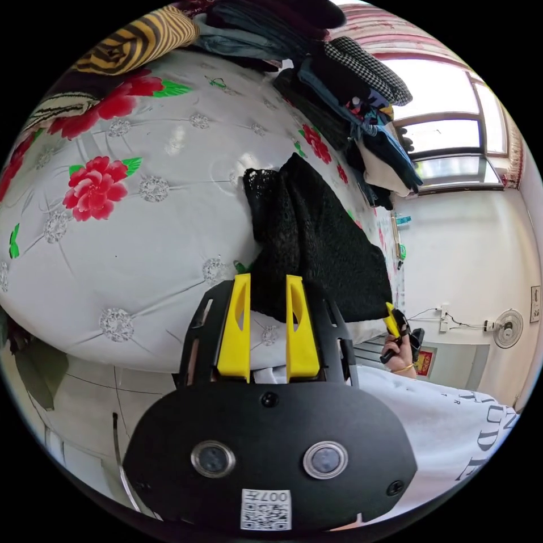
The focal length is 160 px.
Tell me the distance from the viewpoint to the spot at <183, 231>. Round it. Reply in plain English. Looks like 0.21 m.
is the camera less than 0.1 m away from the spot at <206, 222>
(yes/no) No
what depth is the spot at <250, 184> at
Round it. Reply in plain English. I'd say 0.28 m.
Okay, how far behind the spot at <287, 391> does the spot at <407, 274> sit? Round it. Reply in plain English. 1.87 m.
